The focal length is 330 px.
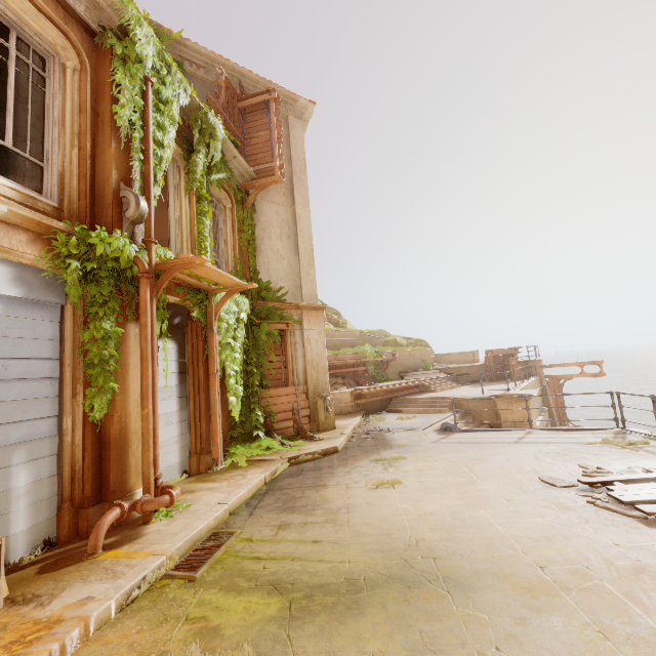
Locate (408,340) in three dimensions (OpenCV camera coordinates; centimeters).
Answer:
(726, 116, 2961)

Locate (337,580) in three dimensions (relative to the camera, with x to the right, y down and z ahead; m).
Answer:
(0.11, 2.74, 3.55)

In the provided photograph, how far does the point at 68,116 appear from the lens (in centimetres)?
546

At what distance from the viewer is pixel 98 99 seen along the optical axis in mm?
5859

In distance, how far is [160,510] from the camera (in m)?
5.44

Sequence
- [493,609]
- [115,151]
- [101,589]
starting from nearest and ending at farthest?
[493,609] → [101,589] → [115,151]

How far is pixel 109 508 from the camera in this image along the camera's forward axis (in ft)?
16.3

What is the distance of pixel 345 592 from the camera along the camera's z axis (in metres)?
3.35

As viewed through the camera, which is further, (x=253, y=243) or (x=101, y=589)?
(x=253, y=243)

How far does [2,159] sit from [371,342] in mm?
20470

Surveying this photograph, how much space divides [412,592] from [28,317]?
5.90 meters

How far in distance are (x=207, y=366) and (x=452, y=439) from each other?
7.04 m

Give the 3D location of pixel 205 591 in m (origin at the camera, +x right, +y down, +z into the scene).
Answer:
(-1.33, 2.86, 3.56)

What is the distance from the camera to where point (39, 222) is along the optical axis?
4.54 m

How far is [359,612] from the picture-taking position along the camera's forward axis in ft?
10.0

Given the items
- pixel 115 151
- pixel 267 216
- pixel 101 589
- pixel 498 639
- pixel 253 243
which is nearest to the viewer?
pixel 498 639

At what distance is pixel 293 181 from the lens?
500 inches

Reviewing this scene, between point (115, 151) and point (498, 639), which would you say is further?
point (115, 151)

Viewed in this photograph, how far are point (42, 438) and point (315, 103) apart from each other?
14.2 meters

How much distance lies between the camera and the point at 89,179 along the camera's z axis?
5.57m

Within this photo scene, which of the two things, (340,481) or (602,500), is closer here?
(602,500)

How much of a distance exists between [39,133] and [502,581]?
878cm

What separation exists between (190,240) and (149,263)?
2684 millimetres
